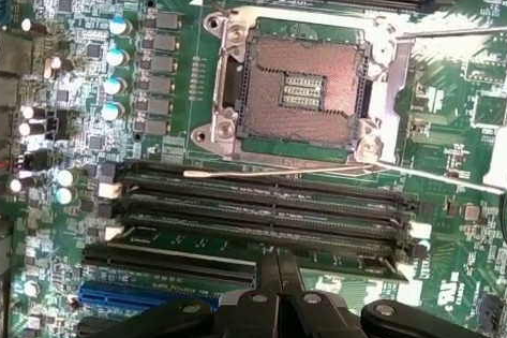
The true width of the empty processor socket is six centimetres.
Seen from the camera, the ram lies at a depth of twenty-one centimetres.
